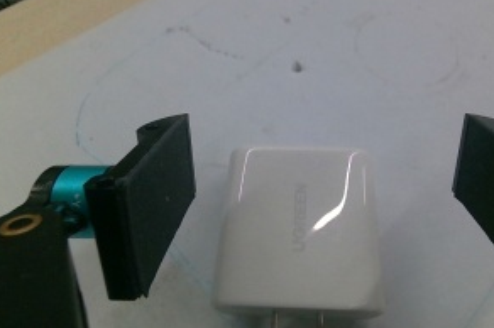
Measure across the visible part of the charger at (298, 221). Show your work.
Actual size ≈ 4.9 cm
Edge pixels: (298, 149), (298, 315)
Size in the image = 315 - 149 = 166 px
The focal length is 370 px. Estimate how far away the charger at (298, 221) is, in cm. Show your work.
Distance = focal length × actual size / size in the image = 370 × 4.9 / 166 = 10.9 cm
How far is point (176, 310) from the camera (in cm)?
11.9
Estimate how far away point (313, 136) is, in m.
0.154
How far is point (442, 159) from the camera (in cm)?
14.8
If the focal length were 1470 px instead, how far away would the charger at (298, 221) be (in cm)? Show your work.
Distance = focal length × actual size / size in the image = 1470 × 4.9 / 166 = 43.4 cm
